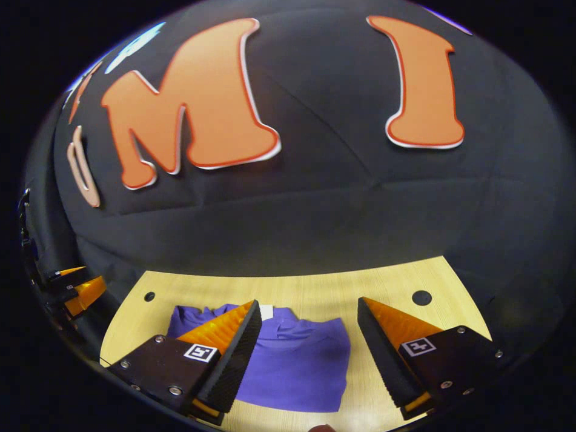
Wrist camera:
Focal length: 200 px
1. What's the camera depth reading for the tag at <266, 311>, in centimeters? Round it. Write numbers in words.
Forty-one centimetres.
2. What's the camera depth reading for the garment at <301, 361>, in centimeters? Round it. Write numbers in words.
Twenty-eight centimetres.
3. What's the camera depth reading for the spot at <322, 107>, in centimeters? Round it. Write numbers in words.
Twenty-two centimetres.
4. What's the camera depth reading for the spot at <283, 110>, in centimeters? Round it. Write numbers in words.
Twenty-two centimetres.
